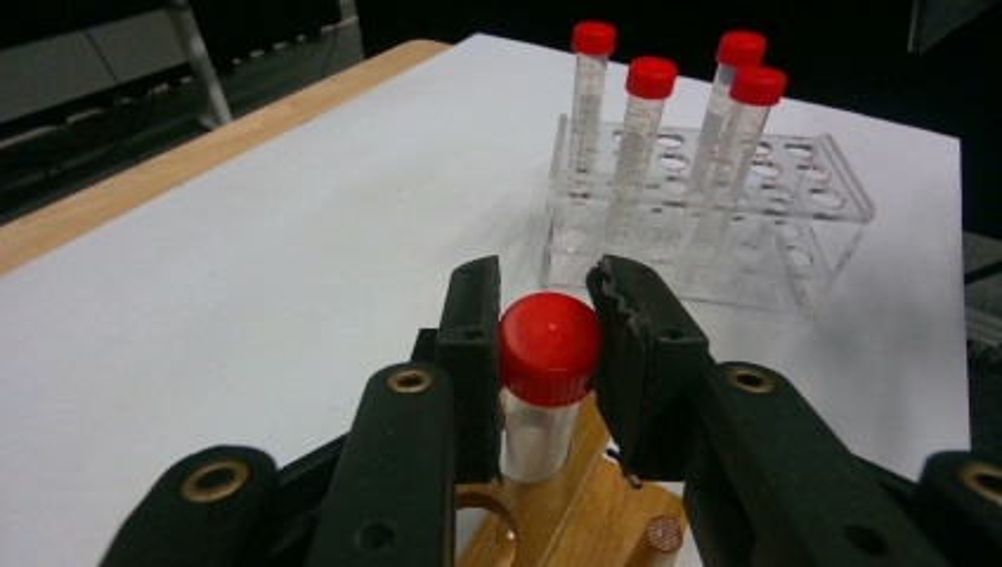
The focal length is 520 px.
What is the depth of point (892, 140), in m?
0.431
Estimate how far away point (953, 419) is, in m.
0.240
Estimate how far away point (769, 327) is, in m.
0.282
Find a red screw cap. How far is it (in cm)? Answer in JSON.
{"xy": [759, 81], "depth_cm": 21.4}
